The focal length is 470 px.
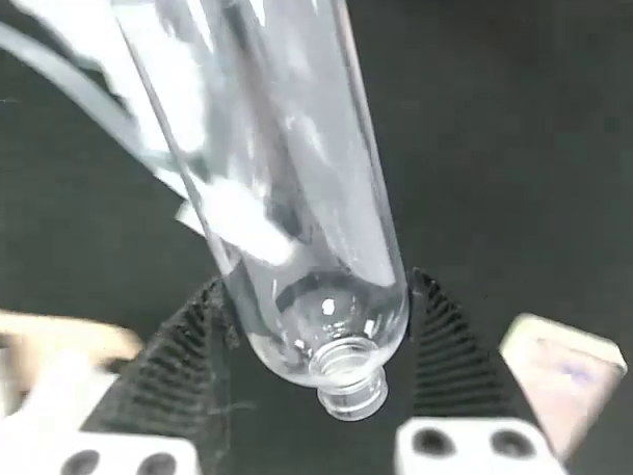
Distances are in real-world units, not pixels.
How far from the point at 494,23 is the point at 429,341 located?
171 millimetres

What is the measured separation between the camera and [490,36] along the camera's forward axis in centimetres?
21.5

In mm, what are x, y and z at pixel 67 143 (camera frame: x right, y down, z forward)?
(-97, -37, 184)

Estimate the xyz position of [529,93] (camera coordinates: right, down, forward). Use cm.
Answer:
(10.3, -7.0, 22.7)

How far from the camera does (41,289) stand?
19.7cm

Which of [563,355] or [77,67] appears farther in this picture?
[563,355]

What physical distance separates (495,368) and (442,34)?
165mm

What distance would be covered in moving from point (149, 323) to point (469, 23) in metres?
0.197

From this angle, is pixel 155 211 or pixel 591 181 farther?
pixel 591 181

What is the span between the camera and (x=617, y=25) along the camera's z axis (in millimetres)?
228

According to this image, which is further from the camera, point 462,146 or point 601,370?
point 601,370

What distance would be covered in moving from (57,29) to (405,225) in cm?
16.5

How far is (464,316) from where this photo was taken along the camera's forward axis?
0.110 meters

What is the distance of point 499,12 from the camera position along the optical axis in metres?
0.213

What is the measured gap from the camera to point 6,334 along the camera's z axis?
0.200 meters

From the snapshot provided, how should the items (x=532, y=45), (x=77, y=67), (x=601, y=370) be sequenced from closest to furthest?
1. (x=77, y=67)
2. (x=532, y=45)
3. (x=601, y=370)

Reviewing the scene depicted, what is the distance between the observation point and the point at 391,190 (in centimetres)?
22.3

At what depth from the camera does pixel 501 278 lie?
25.0cm

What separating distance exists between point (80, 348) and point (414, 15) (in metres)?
0.207

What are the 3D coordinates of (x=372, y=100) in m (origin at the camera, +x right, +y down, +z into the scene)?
(0.025, -0.061, 0.210)

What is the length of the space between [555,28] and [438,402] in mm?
205

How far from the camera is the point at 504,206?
0.239m

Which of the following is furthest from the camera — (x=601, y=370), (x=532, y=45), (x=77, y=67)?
(x=601, y=370)
